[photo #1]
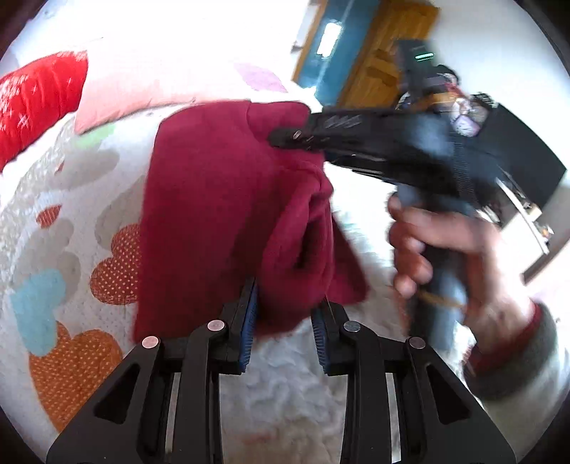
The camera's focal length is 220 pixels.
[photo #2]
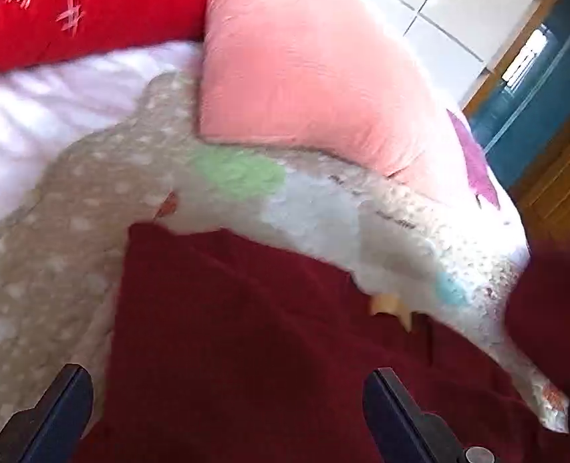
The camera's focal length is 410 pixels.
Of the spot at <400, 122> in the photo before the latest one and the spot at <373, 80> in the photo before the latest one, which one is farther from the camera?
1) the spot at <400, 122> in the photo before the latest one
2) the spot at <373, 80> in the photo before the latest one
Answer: 2)
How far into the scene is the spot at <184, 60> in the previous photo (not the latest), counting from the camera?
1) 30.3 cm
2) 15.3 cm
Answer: 1)
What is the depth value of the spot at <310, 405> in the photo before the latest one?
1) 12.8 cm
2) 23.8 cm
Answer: 1)
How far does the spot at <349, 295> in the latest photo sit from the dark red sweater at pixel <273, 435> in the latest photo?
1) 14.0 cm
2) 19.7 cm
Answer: 1)
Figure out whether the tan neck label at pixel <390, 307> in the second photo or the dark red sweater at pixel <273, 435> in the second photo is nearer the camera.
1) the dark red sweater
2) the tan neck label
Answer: 1)
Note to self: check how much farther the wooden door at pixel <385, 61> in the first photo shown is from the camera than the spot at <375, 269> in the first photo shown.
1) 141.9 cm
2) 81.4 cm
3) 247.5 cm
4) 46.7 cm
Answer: 1)
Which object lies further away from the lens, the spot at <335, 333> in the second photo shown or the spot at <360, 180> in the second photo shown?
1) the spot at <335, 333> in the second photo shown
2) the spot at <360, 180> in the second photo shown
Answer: 2)
